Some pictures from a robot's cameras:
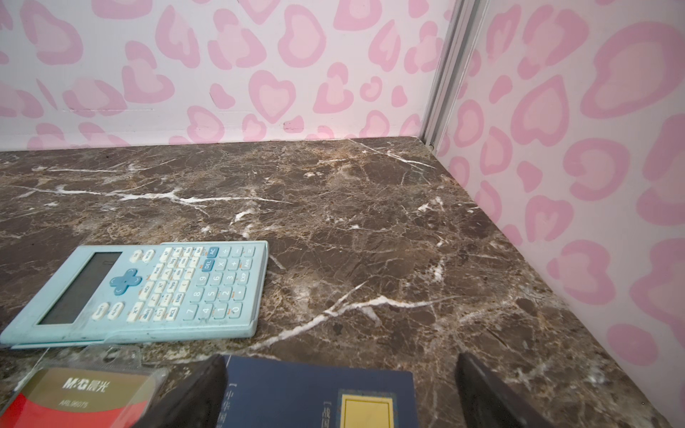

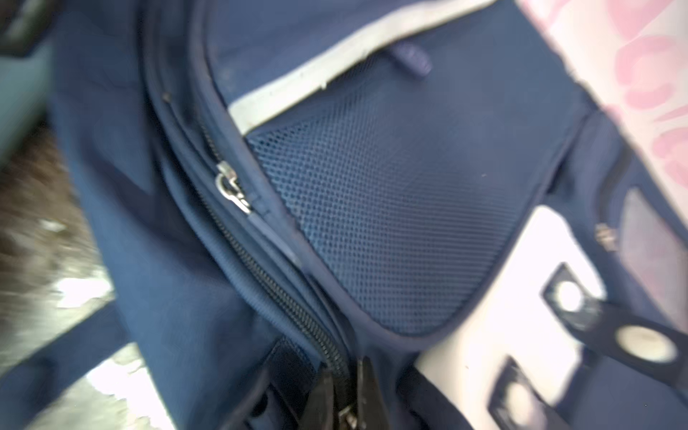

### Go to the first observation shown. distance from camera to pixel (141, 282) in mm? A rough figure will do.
~194 mm.

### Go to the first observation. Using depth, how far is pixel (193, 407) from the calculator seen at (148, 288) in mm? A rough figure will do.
~157 mm.

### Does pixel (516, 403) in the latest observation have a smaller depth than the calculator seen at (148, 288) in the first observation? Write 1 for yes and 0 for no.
1

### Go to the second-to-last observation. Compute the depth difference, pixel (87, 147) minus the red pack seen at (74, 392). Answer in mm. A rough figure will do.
~230 mm.

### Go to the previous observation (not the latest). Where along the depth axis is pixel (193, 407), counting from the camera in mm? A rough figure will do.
~73 mm.

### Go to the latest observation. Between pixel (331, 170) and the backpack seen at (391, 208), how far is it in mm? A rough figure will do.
~27 mm.

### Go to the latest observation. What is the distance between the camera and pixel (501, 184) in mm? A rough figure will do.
~124 mm.

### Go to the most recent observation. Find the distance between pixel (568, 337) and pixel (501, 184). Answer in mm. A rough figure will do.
~80 mm.

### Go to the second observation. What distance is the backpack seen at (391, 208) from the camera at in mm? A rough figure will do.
~91 mm.

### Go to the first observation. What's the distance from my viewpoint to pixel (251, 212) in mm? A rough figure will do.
~279 mm.

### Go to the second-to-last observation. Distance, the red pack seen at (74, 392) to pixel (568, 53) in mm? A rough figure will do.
~505 mm.

